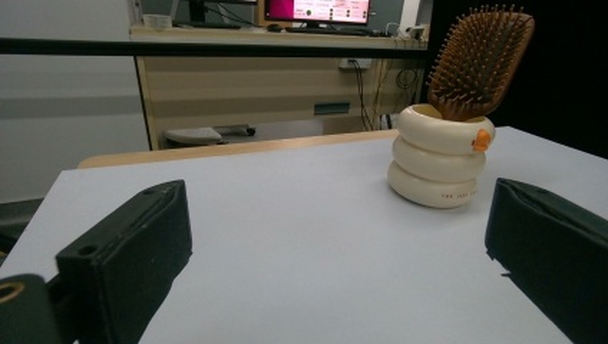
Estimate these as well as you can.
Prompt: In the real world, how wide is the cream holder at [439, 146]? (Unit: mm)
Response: 96 mm

